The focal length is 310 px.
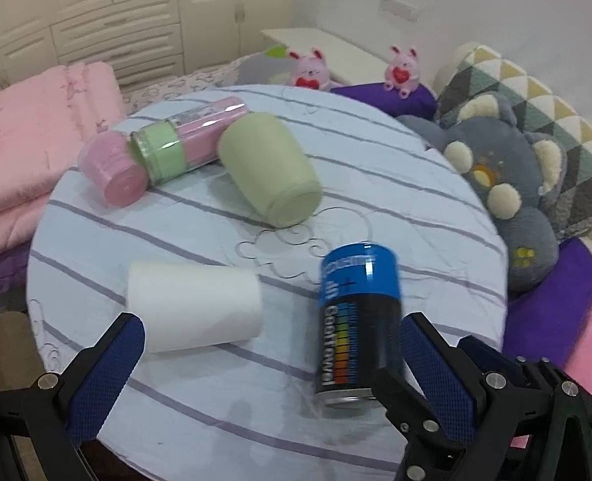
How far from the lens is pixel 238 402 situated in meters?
0.197

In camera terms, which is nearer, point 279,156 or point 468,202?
point 279,156

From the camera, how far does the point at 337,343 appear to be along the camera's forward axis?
0.186 meters

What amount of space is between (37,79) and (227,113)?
4.198ft

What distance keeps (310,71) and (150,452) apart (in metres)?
0.757

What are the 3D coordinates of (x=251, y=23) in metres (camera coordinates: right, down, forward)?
(-0.271, -1.444, 1.671)

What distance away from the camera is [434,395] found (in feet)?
0.271

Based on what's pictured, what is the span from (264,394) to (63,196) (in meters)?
0.319

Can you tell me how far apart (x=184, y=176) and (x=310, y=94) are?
276mm

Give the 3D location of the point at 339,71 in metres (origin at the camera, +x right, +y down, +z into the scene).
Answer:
(0.198, -0.704, 1.149)

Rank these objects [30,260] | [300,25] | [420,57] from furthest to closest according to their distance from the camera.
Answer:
[300,25] → [420,57] → [30,260]

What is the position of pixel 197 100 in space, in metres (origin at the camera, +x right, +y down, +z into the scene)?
(-0.154, -0.223, 0.436)

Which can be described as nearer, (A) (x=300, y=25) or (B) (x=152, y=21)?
(B) (x=152, y=21)

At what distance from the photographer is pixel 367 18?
1254mm

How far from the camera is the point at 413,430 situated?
106mm

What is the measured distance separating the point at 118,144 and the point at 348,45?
5.170ft

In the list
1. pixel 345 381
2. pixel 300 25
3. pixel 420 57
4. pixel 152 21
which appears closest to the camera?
pixel 345 381

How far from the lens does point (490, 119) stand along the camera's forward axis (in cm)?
69.4

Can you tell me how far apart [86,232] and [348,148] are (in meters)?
0.336

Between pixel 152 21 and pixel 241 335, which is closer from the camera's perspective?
pixel 241 335

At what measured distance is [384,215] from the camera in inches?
12.93

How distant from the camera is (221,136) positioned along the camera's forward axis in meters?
0.315

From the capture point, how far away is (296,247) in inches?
11.40
